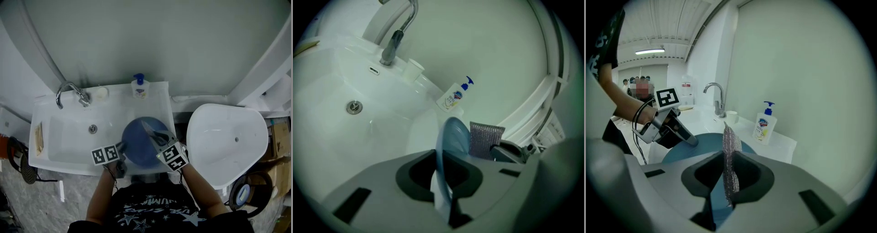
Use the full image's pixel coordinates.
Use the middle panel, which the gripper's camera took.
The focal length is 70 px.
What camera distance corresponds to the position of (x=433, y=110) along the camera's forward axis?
30.6 cm

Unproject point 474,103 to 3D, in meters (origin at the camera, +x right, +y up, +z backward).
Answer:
(0.335, 0.120, -0.576)

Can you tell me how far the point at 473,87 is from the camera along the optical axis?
0.488 m

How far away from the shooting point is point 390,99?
0.242 metres

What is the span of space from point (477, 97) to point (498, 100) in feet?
0.944

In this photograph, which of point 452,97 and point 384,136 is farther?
point 452,97

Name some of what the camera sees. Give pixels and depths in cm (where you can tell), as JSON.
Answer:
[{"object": "scrubber", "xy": [486, 138], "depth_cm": 14.0}, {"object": "plate", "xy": [449, 146]}]

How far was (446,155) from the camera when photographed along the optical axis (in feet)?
0.283

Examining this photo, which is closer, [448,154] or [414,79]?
[448,154]

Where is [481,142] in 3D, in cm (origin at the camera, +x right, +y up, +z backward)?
(11.2, -6.7, -15.1)

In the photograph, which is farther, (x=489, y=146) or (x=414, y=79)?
(x=414, y=79)

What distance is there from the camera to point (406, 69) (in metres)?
0.210

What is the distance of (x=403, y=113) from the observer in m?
0.284

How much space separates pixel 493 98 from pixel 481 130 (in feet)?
2.106

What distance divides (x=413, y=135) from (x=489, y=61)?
0.686 m

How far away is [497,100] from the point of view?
22.38 inches

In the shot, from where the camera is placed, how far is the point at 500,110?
64.9 centimetres

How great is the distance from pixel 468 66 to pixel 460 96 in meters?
0.288
